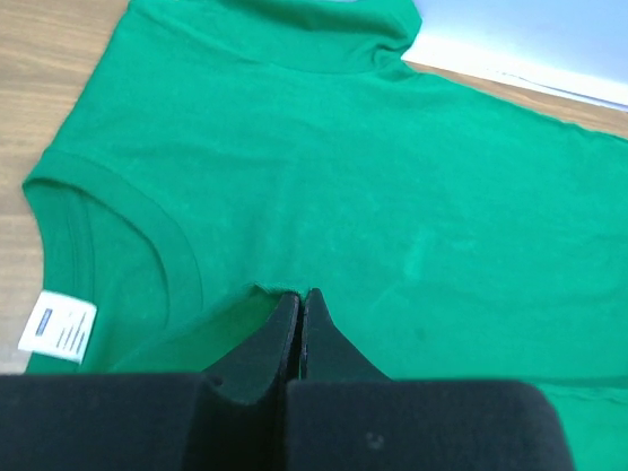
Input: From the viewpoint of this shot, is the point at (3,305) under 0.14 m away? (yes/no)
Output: No.
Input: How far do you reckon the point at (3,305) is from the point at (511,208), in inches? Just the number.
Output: 14.1
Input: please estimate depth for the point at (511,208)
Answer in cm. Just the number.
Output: 36.2
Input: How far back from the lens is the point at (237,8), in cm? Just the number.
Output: 33.4
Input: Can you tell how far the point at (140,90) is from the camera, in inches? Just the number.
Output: 11.6
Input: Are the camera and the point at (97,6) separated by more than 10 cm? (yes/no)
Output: Yes.
